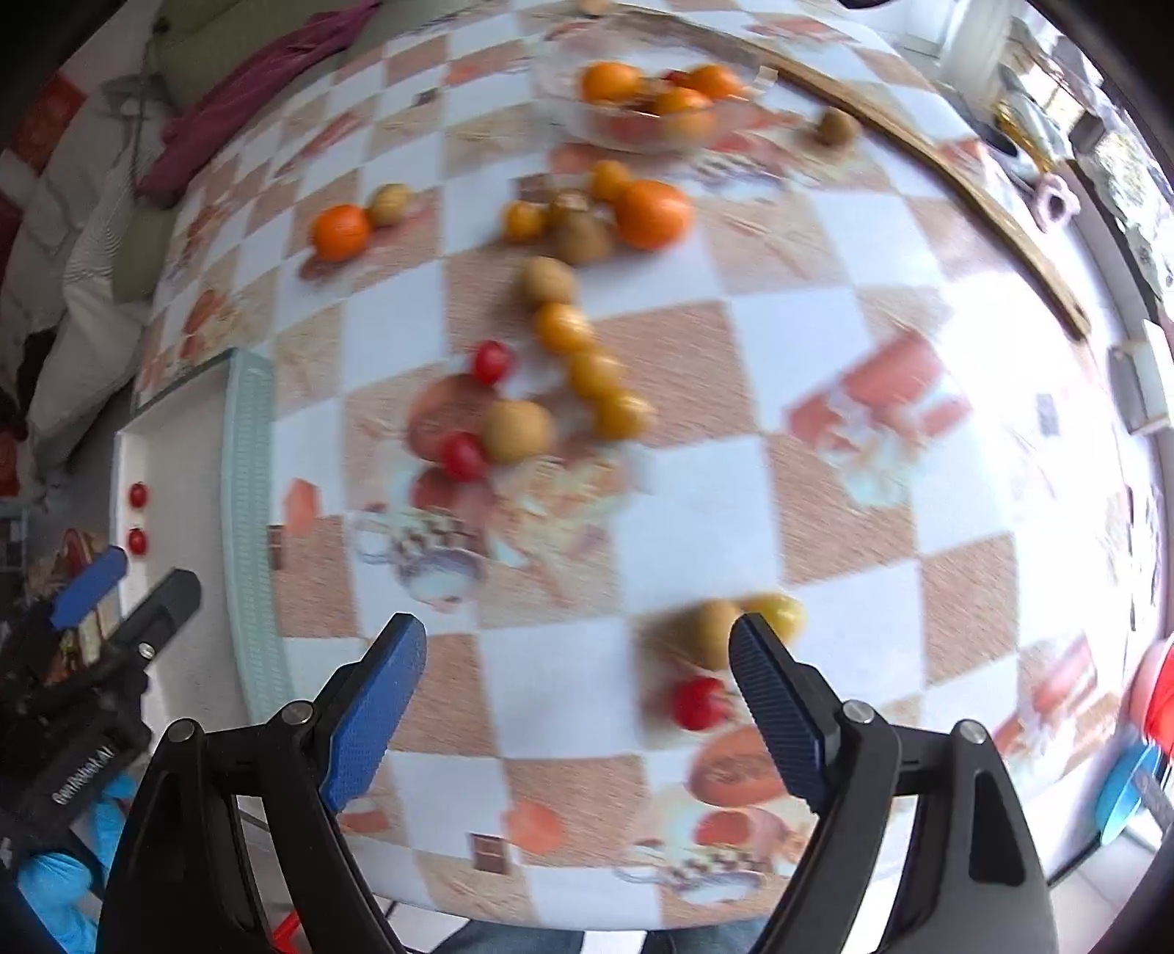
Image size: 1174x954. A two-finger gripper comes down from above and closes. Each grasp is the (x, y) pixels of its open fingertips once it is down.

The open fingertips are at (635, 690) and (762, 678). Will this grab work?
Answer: Yes

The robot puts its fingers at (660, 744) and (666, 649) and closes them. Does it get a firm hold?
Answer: No

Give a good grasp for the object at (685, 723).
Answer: [[646, 708], [752, 684]]

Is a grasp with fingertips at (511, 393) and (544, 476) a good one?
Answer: Yes

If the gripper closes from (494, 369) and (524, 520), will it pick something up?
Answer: No

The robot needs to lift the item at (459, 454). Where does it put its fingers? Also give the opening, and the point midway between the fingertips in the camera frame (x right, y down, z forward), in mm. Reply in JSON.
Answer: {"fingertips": [[482, 401], [519, 495]], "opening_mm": 46, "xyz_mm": [-32, -23, 189]}

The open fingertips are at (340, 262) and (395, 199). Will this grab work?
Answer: No

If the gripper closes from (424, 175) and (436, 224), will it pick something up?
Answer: No

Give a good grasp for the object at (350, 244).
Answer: [[357, 201], [376, 263]]

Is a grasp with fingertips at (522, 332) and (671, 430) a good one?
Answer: Yes

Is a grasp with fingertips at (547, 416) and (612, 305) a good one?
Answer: No

